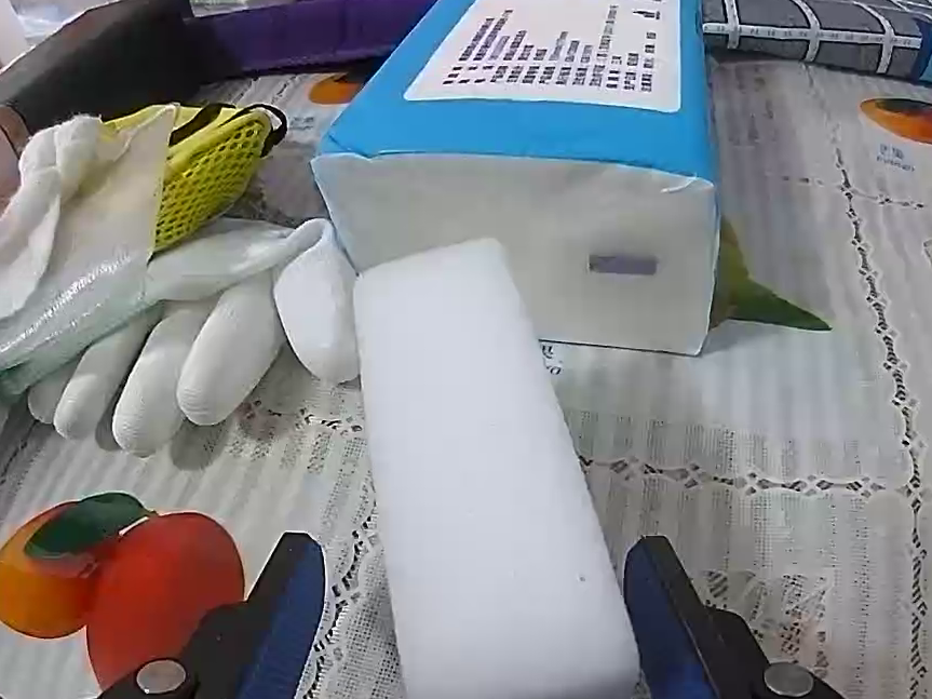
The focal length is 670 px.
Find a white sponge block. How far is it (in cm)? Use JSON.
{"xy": [511, 617], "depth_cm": 9.1}
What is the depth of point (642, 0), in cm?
17.5
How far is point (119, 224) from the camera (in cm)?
15.9
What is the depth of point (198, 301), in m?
0.169
